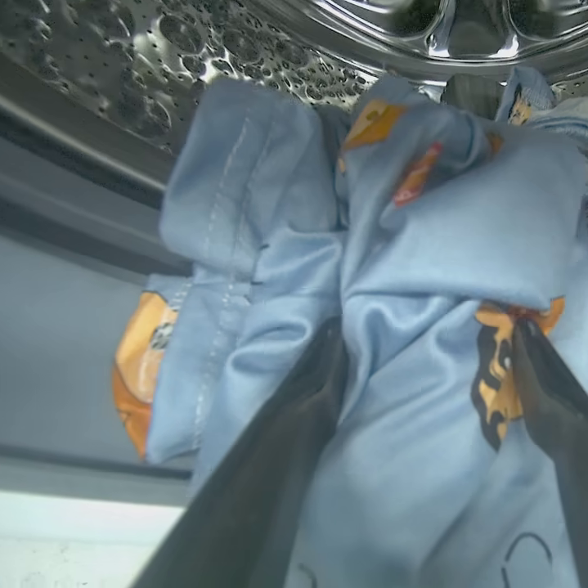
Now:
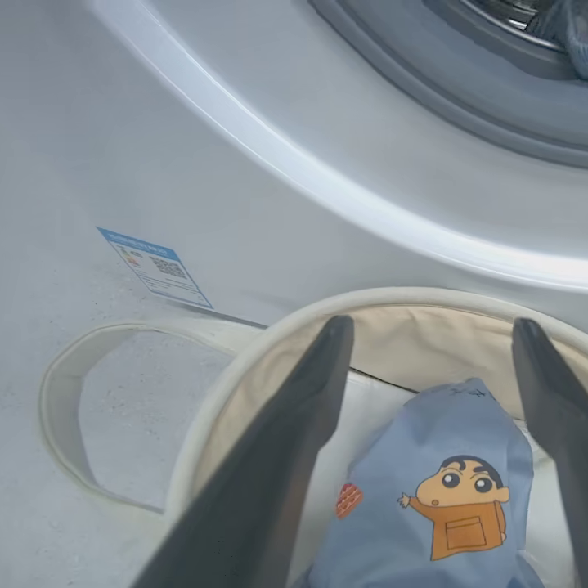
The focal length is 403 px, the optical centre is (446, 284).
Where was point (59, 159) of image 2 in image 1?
out of view
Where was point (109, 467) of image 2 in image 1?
out of view
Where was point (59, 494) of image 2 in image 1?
out of view
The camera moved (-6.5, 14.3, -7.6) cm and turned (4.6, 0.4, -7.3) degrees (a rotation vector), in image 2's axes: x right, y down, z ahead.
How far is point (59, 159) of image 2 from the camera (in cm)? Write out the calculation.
In image 1: out of view, so can't triangulate
Depth ≈ 24.5 cm
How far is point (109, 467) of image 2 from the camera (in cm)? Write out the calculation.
In image 1: out of view, so can't triangulate
Depth ≈ 35.9 cm
